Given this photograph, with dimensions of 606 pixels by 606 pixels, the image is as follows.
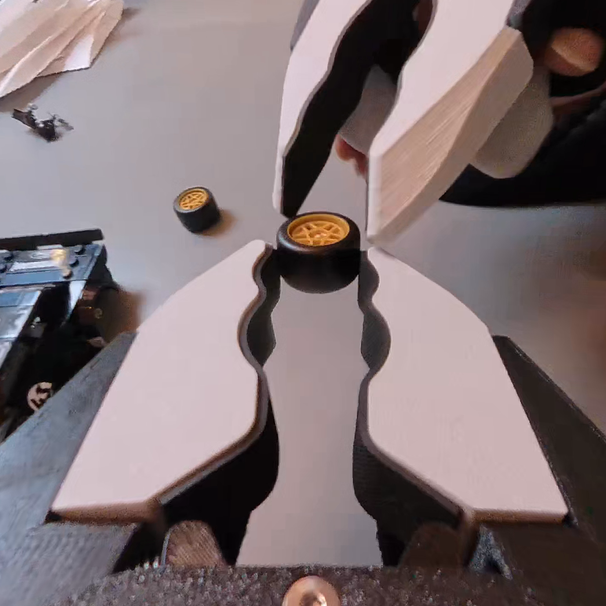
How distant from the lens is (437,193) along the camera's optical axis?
114 millimetres

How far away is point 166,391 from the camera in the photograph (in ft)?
0.265

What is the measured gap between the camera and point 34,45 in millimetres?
437

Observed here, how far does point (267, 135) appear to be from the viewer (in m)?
0.320

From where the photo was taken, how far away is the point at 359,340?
0.685 feet

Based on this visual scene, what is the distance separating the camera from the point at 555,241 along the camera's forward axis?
0.720 ft

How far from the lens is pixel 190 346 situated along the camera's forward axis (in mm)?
91

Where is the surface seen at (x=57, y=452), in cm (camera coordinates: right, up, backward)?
(-3.6, -2.2, -7.1)

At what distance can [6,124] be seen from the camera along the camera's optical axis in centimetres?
40.5

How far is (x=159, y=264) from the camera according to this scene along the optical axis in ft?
0.864

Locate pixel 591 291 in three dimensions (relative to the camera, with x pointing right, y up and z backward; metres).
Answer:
(0.127, 0.006, -0.200)
